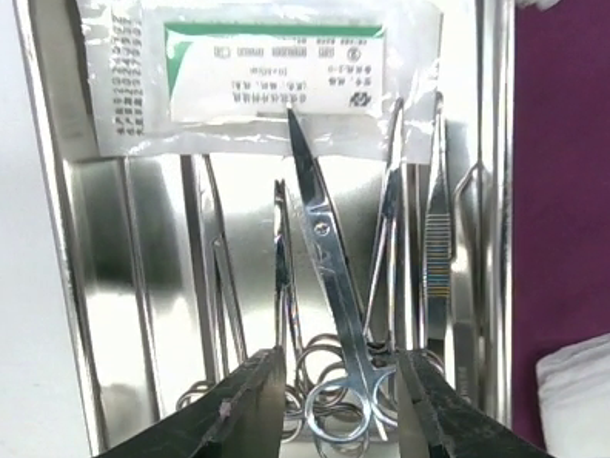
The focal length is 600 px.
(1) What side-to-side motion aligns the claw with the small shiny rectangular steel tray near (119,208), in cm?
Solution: 9.4cm to the left to line up with the small shiny rectangular steel tray near (119,208).
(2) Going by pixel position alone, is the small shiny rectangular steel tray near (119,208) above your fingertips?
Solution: Yes.
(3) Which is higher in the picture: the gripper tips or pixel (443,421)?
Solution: In the picture, the gripper tips appear higher than pixel (443,421).
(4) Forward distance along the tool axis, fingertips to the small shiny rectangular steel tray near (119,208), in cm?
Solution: The small shiny rectangular steel tray near (119,208): 10.3cm.
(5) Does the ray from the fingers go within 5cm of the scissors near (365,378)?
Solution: No
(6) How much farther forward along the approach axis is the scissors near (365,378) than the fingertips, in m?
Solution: Roughly 0.051m ahead of the tips.
